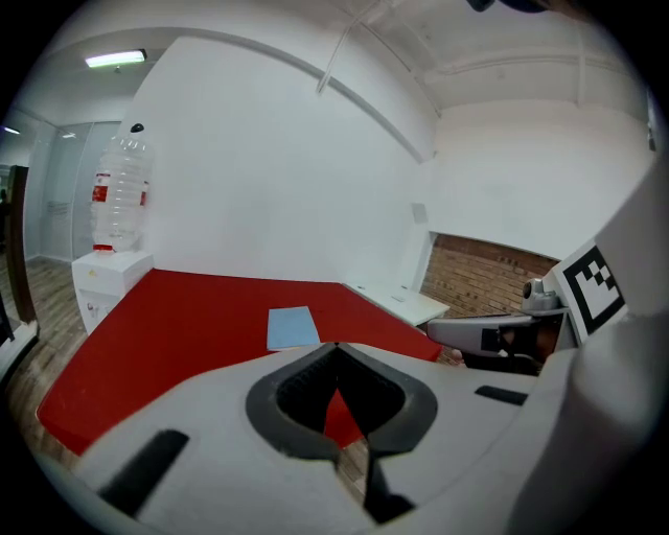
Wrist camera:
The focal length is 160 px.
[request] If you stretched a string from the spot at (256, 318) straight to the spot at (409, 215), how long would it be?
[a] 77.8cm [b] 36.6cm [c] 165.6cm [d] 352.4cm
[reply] c
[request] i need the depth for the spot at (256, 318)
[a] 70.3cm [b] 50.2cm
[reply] b
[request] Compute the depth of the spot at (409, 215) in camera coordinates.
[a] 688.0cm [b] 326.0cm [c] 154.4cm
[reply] c
